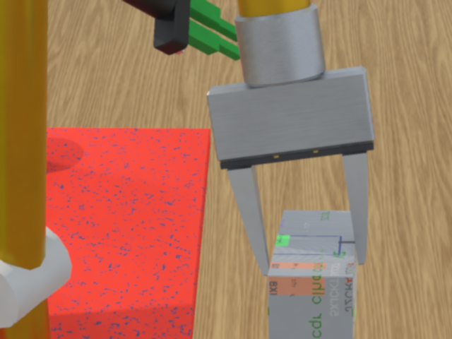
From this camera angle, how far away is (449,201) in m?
3.666

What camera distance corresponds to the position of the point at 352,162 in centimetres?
120.9

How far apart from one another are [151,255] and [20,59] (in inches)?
22.61

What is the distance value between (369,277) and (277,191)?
442 mm

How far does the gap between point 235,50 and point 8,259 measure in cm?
54.7

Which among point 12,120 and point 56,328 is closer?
point 12,120

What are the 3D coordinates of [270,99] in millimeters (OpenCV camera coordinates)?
(37, -59, 1208)

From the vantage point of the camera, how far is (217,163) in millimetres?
3846

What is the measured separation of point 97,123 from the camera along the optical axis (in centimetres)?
404.7

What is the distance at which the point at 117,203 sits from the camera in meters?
1.949

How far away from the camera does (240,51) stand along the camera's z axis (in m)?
1.200

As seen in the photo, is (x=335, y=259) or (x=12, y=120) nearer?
(x=335, y=259)

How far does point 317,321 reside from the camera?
1161mm

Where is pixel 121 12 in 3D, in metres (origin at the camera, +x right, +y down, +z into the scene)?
(-0.344, -0.515, 4.690)

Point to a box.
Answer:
(313,277)

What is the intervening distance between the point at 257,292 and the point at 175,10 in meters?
1.633

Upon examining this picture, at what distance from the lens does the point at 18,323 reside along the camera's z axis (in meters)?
1.488

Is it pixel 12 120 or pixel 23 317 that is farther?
pixel 23 317
